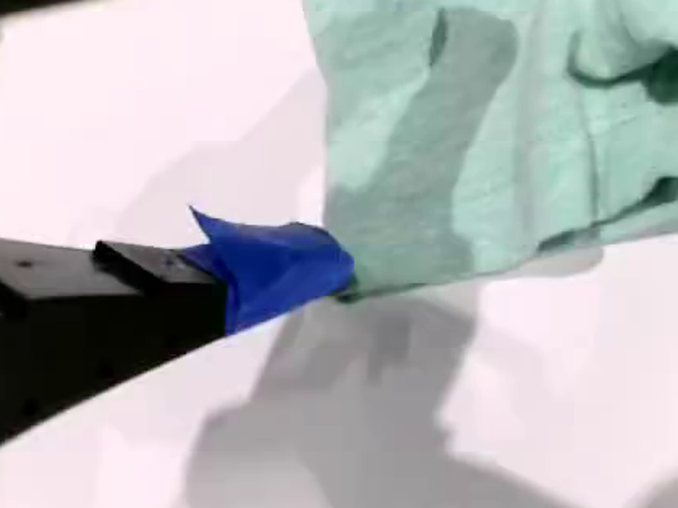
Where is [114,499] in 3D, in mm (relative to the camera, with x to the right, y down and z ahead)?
(-50, 55, 140)

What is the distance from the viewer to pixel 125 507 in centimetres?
13.7

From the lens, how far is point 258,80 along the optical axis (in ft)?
0.417

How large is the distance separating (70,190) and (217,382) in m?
0.076

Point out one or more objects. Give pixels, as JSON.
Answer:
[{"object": "cloth", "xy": [544, 86]}]

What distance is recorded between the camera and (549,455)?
8.3cm

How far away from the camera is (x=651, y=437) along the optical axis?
0.248 feet

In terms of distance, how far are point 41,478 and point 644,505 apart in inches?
5.77

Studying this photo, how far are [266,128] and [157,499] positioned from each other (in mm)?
79

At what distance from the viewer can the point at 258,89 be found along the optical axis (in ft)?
0.416

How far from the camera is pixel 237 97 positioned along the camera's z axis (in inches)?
5.16

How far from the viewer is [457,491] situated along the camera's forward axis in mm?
91

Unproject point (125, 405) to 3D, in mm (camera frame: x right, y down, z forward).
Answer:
(-47, 34, 142)

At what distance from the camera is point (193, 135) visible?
139 millimetres

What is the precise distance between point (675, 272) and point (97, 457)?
128mm
